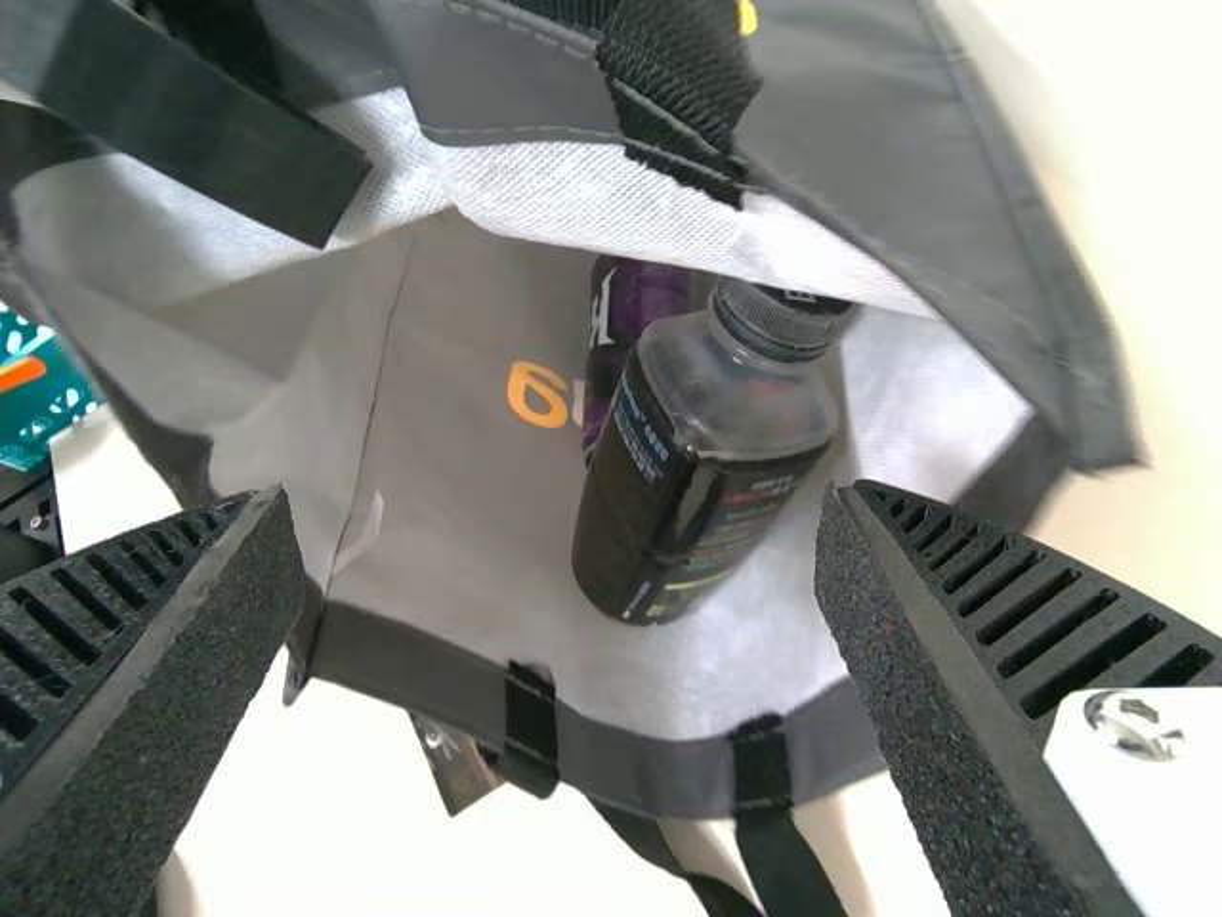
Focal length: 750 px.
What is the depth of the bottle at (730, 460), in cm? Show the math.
Real size ~ 7.2 cm
Endpoints: (607, 413), (797, 487)
Size in the image = sqrt((797 - 607)**2 + (487 - 413)**2) = 204 px
Depth = focal length * real size / size in the image = 750 * 7.2 / 204 = 26.5 cm
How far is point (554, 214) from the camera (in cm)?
16.3
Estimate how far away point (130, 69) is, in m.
0.134
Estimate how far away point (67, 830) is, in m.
0.062
